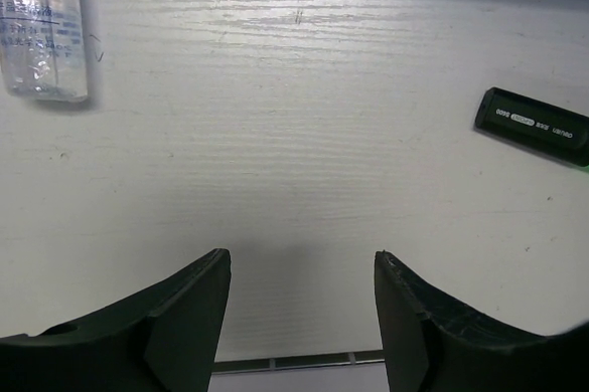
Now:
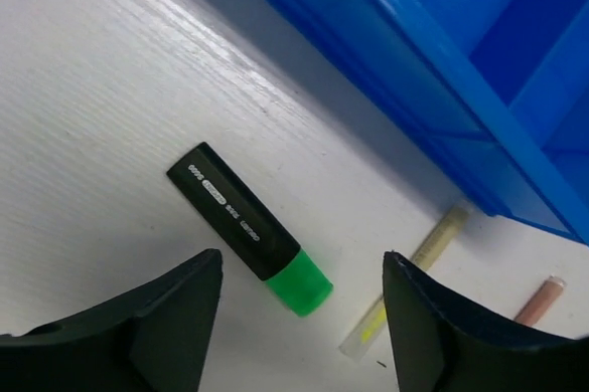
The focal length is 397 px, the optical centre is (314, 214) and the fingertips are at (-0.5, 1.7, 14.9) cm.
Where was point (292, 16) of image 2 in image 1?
out of view
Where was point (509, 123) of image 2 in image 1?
out of view
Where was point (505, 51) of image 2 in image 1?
out of view
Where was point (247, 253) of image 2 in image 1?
[563, 152]
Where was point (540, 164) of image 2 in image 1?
out of view
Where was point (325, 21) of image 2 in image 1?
out of view
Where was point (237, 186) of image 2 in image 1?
[536, 105]
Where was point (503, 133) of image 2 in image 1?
out of view
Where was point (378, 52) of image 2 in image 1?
out of view
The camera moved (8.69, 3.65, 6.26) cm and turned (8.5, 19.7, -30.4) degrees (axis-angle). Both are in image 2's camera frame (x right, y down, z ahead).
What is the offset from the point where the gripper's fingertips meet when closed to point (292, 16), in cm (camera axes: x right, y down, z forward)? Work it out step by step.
In image 1: out of view, so can't triangulate
Estimated depth ≈ 18.1 cm
Right of the camera ≈ -1.0 cm
Down from the camera ≈ -9.2 cm
Offset = (right, down, depth) − fingertips = (-1.0, -9.2, 18.1) − (-0.5, 1.7, 14.9) = (-0.5, -10.9, 3.2) cm
If I closed now, would that point be between the fingertips? no
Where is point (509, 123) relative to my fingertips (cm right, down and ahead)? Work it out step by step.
In image 1: out of view, so can't triangulate
Estimated depth ≈ 14.2 cm
Right of the camera = (x − centre x) × depth / focal length = (509 − 314) × 14.2 / 397 = 7.0 cm
Down from the camera = (y − centre y) × depth / focal length = (123 − 214) × 14.2 / 397 = -3.3 cm
Offset = (right, down, depth) − fingertips = (7.0, -3.3, 14.2) − (-0.5, 1.7, 14.9) = (7.5, -5.0, -0.7) cm
If I closed now, would that point be between the fingertips? no
